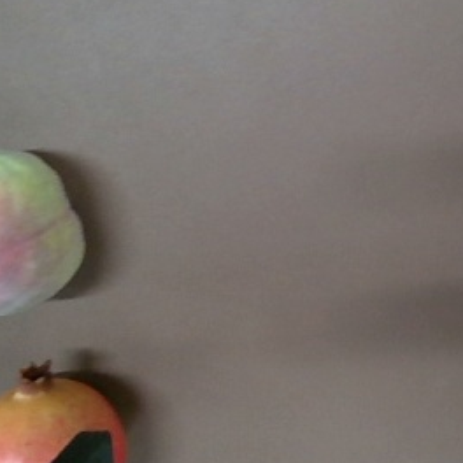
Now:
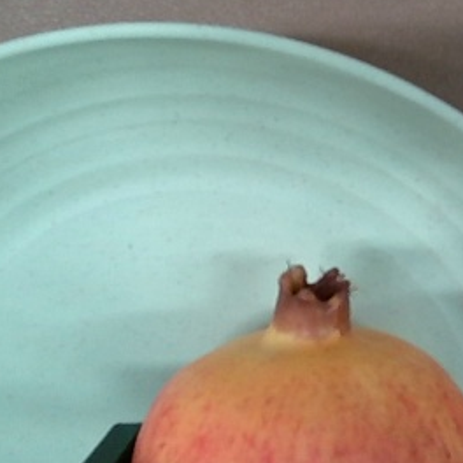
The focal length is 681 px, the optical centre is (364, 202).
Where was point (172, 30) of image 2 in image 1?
out of view
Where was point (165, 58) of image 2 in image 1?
out of view
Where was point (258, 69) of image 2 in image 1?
out of view
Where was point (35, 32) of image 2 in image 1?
out of view
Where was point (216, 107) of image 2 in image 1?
out of view
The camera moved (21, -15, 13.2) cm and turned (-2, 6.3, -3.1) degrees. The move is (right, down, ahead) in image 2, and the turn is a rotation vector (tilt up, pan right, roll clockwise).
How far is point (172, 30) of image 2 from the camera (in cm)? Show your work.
Match in image 1: out of view, so can't triangulate
Depth by eye ≈ 13.3 cm
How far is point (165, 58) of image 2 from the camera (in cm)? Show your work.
Match in image 1: out of view, so can't triangulate
Depth by eye ≈ 14.5 cm
